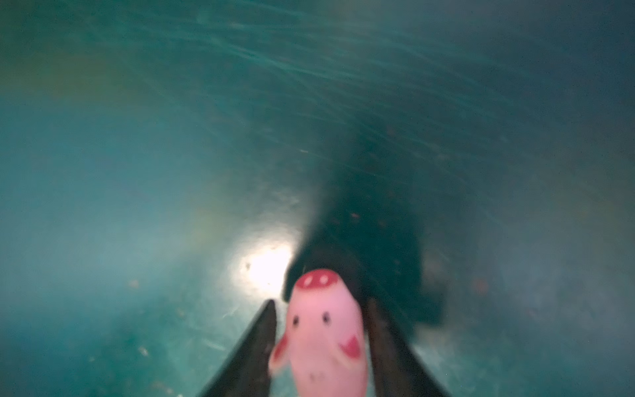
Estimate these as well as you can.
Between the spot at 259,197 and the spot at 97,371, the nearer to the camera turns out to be the spot at 259,197.
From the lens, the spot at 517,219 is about 8.1 centimeters away.
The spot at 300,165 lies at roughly 9.1 centimeters from the camera.
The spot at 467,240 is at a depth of 8.5 centimeters.
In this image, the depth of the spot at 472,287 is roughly 8.8 centimeters.
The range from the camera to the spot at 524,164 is 7.7 centimeters.
